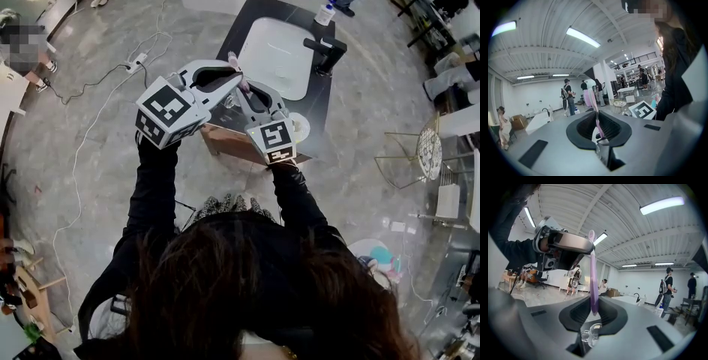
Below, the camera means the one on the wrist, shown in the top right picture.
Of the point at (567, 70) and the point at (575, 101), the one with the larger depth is the point at (575, 101).
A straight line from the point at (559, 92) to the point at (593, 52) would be 3.85 metres long.
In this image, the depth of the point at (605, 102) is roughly 3.08 metres.
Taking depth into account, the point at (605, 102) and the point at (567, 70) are 3.34 metres apart.
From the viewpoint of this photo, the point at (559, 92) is 3.65 metres away.
